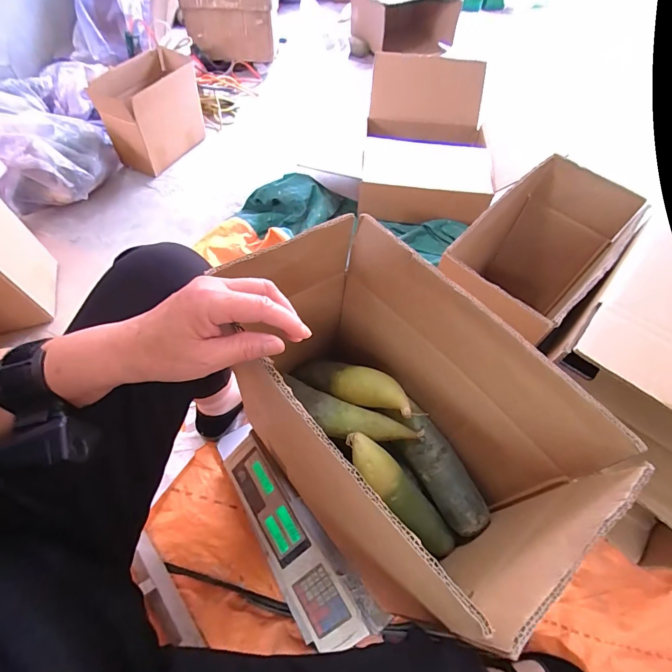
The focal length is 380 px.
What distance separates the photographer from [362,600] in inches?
20.22

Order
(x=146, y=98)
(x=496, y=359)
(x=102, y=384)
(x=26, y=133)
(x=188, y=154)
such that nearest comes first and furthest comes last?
1. (x=102, y=384)
2. (x=496, y=359)
3. (x=26, y=133)
4. (x=146, y=98)
5. (x=188, y=154)

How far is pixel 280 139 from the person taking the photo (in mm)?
1452

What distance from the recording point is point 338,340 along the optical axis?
0.579 m

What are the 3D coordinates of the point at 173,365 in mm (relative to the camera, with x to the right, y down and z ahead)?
(-111, 20, 257)

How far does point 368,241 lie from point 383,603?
0.469m

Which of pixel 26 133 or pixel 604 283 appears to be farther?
pixel 26 133

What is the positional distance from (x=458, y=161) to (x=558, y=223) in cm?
47.2

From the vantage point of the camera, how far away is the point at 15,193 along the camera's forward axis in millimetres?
1052

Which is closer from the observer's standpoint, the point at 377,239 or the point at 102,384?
the point at 102,384

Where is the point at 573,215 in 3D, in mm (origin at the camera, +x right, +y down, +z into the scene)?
(460, -234, 721)

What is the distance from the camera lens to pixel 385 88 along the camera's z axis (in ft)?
3.979

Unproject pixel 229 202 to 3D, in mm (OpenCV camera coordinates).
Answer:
(-329, -415, 1162)

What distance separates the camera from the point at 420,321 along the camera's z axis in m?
0.440

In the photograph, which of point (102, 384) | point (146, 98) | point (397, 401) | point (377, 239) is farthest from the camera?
point (146, 98)

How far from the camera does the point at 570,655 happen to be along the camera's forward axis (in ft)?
1.894

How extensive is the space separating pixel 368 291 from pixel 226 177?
999 millimetres

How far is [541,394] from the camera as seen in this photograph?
0.336m

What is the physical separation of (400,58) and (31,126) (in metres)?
1.080

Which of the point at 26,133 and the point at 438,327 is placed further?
the point at 26,133

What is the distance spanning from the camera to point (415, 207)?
1076 millimetres

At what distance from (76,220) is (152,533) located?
949 millimetres

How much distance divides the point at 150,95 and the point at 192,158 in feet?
0.679
